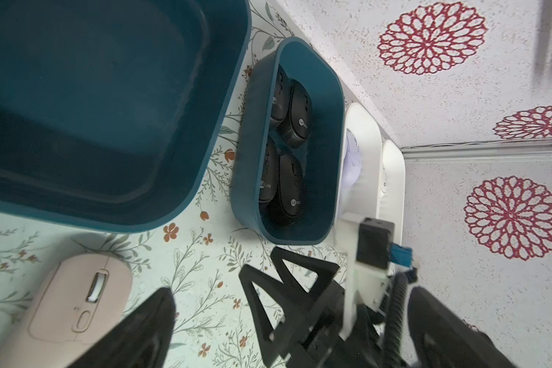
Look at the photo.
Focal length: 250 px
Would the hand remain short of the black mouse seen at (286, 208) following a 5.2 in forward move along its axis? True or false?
true
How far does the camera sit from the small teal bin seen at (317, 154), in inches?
Looks like 16.1 in.
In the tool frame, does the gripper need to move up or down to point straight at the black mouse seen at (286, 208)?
In the gripper's frame, pointing straight at the black mouse seen at (286, 208) requires the gripper to move down.
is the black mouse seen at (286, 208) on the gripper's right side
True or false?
false
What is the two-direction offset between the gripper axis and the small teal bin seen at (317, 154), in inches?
Shift 1.5 in to the right and 3.5 in down.
